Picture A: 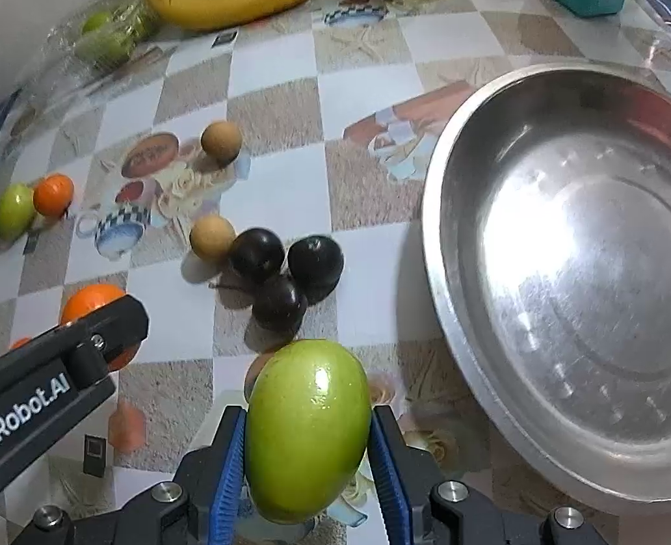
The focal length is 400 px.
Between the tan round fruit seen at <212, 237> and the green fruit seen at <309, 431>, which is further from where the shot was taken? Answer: The tan round fruit is farther.
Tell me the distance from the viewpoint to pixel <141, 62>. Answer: It's about 0.328 m away.
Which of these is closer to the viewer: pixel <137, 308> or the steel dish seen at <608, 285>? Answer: Looks like pixel <137, 308>.
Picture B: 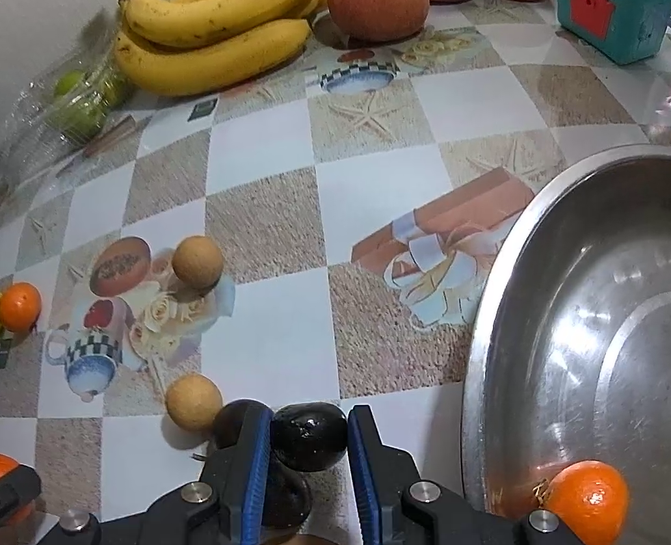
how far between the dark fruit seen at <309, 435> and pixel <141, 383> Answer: Roughly 0.116 m.
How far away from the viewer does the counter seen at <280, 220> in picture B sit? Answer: I'd say 0.203 m.
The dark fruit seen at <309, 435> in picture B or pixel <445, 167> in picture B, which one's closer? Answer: the dark fruit seen at <309, 435> in picture B
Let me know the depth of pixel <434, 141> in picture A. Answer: I'd say 0.216 m.
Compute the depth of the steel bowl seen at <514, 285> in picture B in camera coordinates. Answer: The depth is 0.132 m.
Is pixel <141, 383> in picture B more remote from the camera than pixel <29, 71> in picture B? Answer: nope
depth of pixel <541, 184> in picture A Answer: Close to 0.194 m.
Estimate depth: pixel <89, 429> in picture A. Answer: That's 0.195 m.
